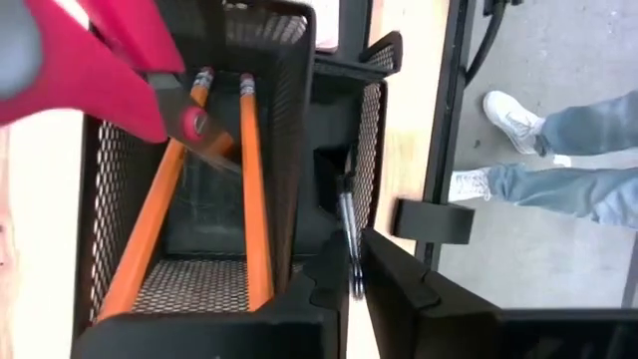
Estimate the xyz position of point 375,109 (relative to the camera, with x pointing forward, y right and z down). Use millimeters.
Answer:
(163, 27, -37)

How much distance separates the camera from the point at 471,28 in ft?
0.67

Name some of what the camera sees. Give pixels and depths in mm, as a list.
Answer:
- thin black pen (349, 224): 102 mm

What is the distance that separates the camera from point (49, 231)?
0.503 ft

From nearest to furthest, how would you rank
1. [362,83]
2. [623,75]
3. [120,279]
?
[120,279] < [362,83] < [623,75]

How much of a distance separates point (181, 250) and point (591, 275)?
1.65 meters

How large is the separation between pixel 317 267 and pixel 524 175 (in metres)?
1.08

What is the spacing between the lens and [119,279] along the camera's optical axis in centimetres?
8.8

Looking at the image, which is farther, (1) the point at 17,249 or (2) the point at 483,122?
(2) the point at 483,122

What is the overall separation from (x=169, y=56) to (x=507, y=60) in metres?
1.30

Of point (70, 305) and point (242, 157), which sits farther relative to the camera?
point (70, 305)

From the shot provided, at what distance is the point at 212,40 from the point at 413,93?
12.3 centimetres

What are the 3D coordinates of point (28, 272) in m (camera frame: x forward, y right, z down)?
(0.153, -0.141, 0.043)

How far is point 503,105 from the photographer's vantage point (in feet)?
3.54

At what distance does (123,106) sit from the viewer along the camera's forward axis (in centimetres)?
7.1

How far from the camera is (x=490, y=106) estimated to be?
1.10m

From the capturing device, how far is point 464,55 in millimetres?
206

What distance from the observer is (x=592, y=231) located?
1268mm
